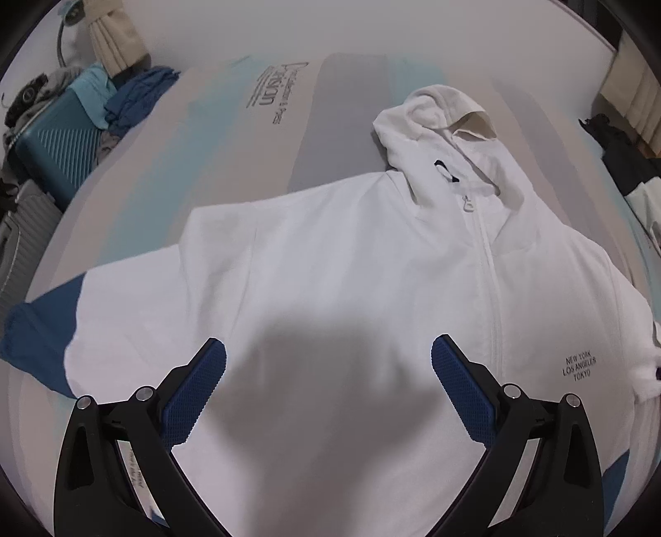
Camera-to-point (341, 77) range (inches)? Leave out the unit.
16.0

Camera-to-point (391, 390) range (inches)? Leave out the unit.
6.4

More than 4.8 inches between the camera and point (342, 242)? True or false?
true

